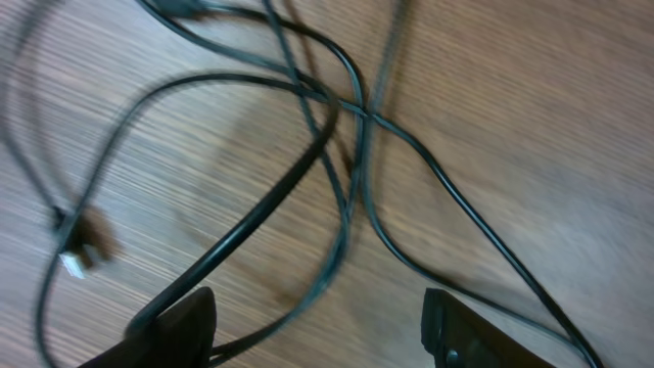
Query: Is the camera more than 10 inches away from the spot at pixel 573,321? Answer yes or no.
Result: No
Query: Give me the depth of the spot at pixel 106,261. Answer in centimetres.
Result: 17.0 centimetres
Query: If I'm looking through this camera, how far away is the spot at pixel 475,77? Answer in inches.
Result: 5.1 inches
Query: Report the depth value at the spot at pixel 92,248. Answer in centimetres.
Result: 16.9 centimetres
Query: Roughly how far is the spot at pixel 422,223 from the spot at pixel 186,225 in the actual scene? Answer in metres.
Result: 0.110 metres
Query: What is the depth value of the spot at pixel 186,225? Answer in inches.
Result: 6.3 inches
